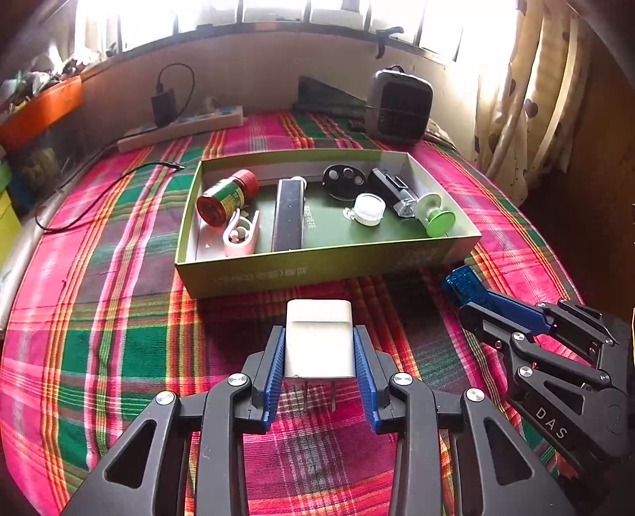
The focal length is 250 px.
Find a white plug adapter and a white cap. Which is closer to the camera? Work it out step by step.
White plug adapter: at (318, 337), depth ~ 11.1 cm
White cap: at (369, 208), depth ~ 21.0 cm
Depths: 11.1 < 21.0
Closer to the camera: white plug adapter
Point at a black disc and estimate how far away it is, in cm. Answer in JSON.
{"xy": [343, 179], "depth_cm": 23.5}
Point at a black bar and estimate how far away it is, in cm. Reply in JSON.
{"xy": [288, 214], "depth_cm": 18.0}
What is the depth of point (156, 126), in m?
0.33
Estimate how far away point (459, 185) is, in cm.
31.4
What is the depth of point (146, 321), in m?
0.14
